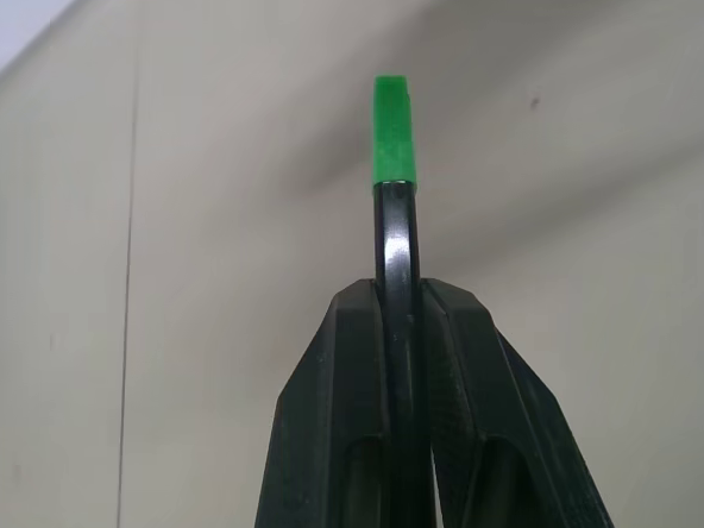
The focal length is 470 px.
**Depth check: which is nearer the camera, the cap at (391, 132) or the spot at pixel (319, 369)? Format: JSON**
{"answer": "spot at pixel (319, 369)"}

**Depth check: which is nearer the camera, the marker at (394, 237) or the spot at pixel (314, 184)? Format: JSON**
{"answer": "marker at (394, 237)"}

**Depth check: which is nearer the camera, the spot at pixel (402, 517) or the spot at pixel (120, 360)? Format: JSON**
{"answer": "spot at pixel (402, 517)"}

